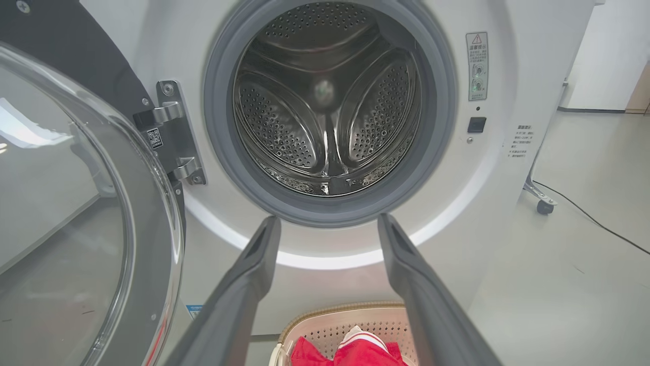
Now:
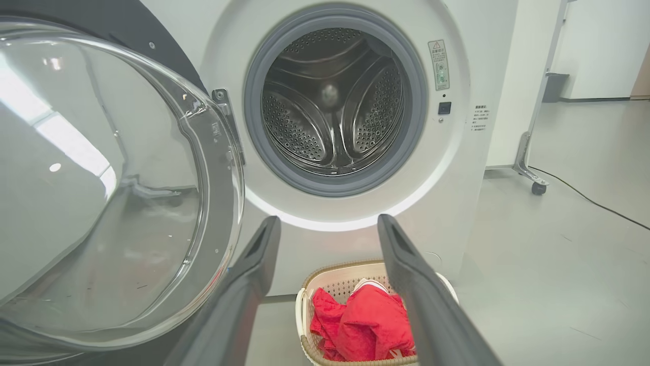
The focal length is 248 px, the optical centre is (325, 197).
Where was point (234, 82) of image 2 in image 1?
[190, 70]
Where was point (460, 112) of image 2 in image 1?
[496, 132]
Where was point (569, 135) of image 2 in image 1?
[569, 148]
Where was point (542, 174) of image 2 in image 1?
[548, 191]
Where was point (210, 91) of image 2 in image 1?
[153, 84]
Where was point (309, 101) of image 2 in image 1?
[298, 98]
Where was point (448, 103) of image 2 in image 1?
[481, 119]
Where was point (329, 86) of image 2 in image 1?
[324, 82]
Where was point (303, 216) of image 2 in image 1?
[284, 249]
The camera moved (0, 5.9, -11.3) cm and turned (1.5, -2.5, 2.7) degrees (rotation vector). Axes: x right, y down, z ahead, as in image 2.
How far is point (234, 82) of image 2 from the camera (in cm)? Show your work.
In image 1: (190, 70)
Lens distortion: small
Corrected for the turn = (190, 70) rotated by (-1.5, 2.5, -2.7) degrees = (200, 87)
Disparity in x = 200 − 234 = -34 px
Pixels from centre = 200 − 325 = -125 px
Depth = (focal length × move right − pixels from centre × move ahead) / disparity = (248 × 0 − (-125) × (-11.3)) / (-34) = (0 − 1412.5) / (-34) = -1412.5 / (-34) = 41.5 cm
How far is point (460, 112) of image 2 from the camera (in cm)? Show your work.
In image 1: (496, 132)
Lens distortion: small
Corrected for the turn = (496, 132) rotated by (-1.5, 2.5, -2.7) degrees = (508, 129)
Disparity in x = 508 − 460 = 48 px
Pixels from centre = 508 − 325 = 183 px
Depth = (focal length × move right − pixels from centre × move ahead) / disparity = (248 × 0 − 183 × (-11.3)) / 48 = (0 − (-2067.9)) / 48 = 2067.9 / 48 = 43.1 cm
